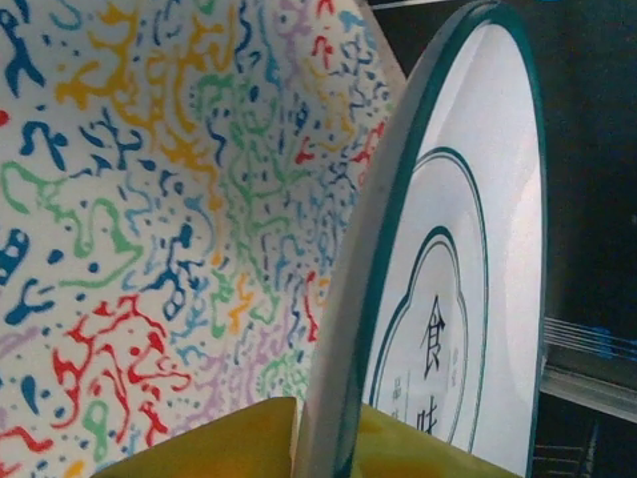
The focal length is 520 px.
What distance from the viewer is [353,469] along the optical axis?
0.222 feet

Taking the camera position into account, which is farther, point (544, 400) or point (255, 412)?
point (544, 400)

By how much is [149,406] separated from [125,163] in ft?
0.273

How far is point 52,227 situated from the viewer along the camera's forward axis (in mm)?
135

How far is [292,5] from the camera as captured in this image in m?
0.193

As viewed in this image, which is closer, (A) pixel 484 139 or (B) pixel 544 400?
(A) pixel 484 139

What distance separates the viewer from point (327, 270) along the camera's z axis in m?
0.249

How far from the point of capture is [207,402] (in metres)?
0.197

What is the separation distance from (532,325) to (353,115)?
119mm

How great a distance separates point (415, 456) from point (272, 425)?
0.022 m

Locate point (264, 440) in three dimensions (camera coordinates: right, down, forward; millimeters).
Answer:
(-8, 29, 74)

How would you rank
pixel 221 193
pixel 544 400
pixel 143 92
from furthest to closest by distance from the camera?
pixel 544 400 > pixel 221 193 > pixel 143 92

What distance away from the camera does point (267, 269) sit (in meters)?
0.211

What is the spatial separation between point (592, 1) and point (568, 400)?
78.8 centimetres

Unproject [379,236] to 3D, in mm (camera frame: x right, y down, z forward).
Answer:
(7, 0, 65)

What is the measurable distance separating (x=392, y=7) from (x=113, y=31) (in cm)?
16.4

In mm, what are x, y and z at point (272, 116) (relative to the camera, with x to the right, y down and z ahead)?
(-18, -47, 198)

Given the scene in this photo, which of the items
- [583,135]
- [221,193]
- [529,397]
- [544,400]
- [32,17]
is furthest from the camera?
[544,400]

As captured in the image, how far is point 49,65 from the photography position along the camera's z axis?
12.7cm

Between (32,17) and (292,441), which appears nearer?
(292,441)

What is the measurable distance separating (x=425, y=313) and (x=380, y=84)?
0.138m

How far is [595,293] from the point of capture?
0.511 m

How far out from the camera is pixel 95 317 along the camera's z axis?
0.150 metres
